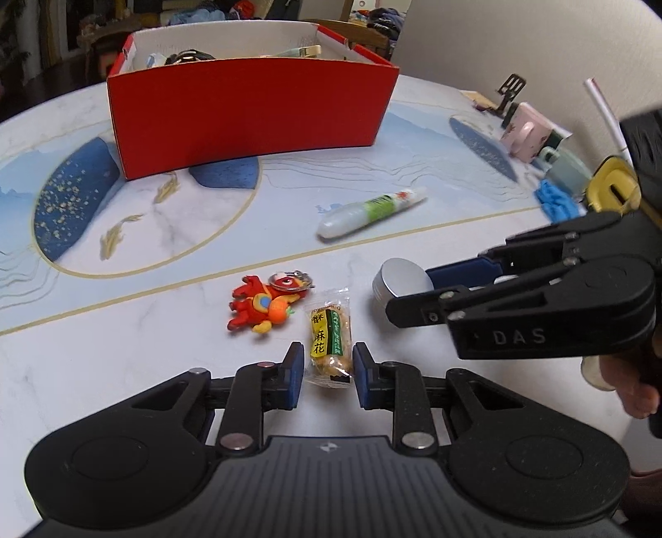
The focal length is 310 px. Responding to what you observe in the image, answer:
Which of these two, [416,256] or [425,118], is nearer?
[416,256]

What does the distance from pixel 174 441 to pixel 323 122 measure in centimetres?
30.4

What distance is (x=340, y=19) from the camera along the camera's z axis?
156.2 centimetres

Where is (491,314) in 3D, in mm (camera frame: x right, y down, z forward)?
(60, 14, 102)

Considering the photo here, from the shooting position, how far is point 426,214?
0.964ft

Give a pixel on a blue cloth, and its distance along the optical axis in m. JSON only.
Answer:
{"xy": [557, 201], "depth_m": 0.368}

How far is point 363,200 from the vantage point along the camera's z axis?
28.3 centimetres

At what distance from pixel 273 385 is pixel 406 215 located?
0.227 m

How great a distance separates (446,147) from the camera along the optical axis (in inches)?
15.87

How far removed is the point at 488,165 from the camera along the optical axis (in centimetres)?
41.1

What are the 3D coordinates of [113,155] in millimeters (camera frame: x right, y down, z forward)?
(-229, -128, 254)

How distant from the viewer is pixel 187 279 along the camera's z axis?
197 mm

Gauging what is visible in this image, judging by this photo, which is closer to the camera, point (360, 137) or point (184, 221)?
point (184, 221)

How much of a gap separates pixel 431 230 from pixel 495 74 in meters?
0.784

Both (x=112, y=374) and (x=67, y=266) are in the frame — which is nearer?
(x=112, y=374)

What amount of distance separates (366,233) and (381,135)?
19.1 cm

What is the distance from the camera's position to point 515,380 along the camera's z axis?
204 mm

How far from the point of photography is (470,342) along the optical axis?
11.1cm

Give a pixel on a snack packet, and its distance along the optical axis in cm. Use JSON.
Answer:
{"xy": [329, 339], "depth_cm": 15.5}
